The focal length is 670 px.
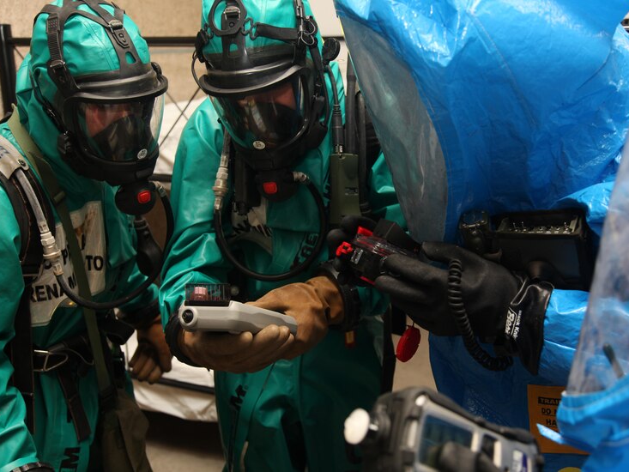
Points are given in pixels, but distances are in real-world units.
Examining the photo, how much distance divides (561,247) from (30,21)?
267cm

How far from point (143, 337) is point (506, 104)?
4.34ft

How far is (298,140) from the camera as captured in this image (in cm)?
150

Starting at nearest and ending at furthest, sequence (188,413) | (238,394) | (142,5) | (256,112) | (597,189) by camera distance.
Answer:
(597,189) < (256,112) < (238,394) < (188,413) < (142,5)

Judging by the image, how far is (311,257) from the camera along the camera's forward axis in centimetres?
157

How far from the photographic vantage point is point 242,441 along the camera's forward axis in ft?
5.66

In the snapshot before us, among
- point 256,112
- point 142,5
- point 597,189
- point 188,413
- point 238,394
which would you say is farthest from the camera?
point 142,5

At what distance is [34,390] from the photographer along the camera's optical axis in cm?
152

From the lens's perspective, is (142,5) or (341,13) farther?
(142,5)

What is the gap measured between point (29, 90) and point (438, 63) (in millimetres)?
999

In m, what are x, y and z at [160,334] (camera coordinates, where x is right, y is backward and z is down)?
(-0.44, -1.92, 0.28)

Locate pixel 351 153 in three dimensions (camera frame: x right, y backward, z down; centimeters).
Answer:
(8, -152, -19)

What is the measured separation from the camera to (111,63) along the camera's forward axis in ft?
4.79

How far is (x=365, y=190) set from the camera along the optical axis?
1544mm

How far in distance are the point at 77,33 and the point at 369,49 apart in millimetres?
710

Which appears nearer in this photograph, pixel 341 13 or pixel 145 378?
pixel 341 13

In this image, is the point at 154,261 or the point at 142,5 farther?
the point at 142,5

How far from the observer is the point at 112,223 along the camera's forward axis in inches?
68.1

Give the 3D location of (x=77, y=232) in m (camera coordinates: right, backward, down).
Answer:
(-0.57, -1.60, -0.01)

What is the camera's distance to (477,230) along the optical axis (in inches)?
43.3

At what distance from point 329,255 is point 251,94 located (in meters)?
0.45

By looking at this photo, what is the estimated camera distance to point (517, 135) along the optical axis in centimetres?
103

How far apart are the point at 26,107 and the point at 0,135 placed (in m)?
0.08
